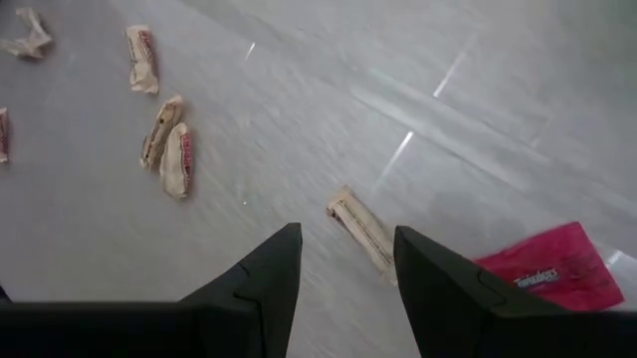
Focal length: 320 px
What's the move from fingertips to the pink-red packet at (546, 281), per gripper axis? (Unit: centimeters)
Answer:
13.8 cm right, 8.0 cm down and 7.7 cm forward
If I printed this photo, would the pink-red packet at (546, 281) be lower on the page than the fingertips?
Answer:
yes
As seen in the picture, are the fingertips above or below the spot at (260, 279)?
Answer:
above
